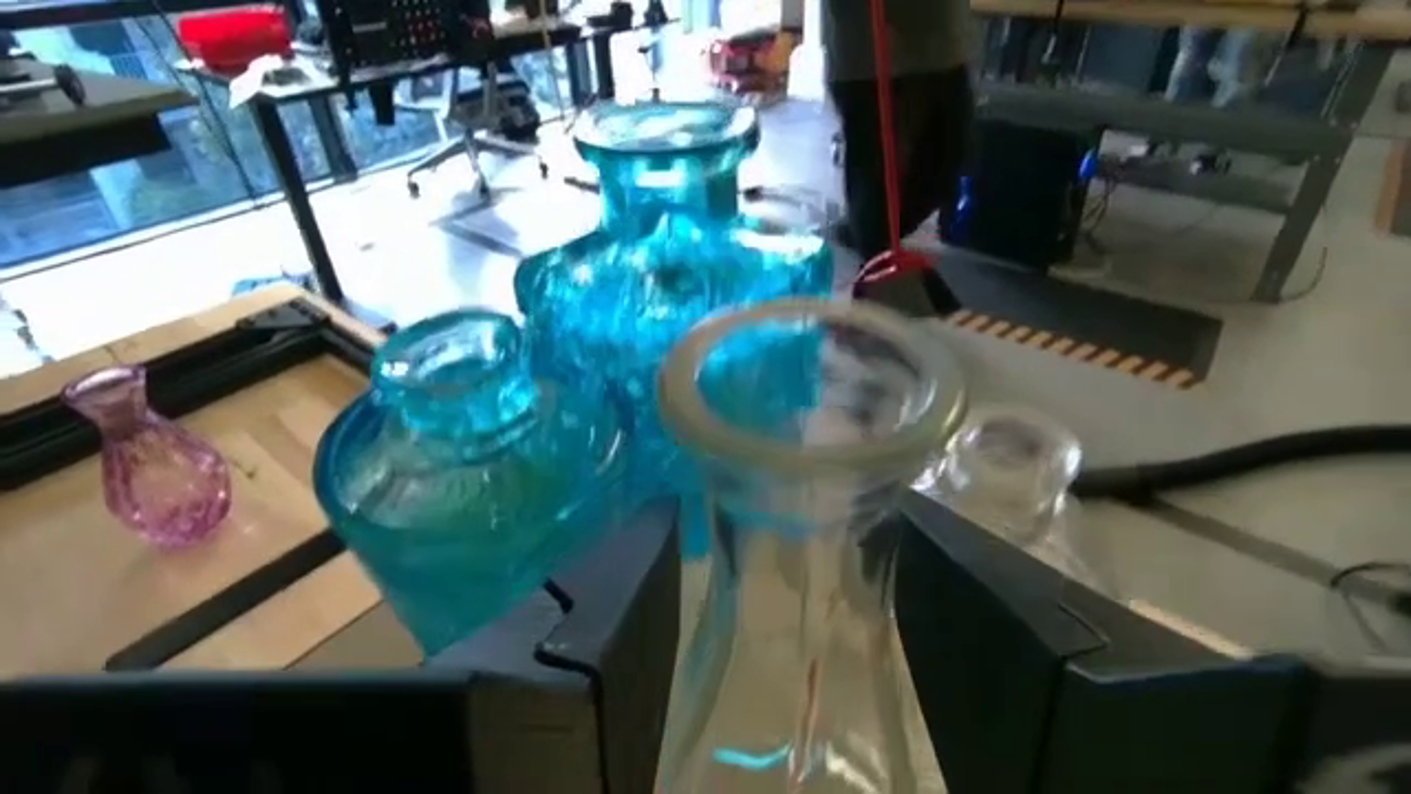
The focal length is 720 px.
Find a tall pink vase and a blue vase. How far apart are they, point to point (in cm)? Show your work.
Tall pink vase: pixel (164, 470), depth ≈ 41.4 cm
Blue vase: pixel (472, 459), depth ≈ 14.3 cm
Offset across the image ≈ 27.8 cm
Depth offset = 41.4 − 14.3 = 27.1 cm
Total distance = √(offset across the image² + depth offset²) = √(27.8² + 27.1²) = 38.8 cm
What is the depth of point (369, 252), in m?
2.958
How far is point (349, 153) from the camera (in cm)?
344.9
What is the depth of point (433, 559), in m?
0.138
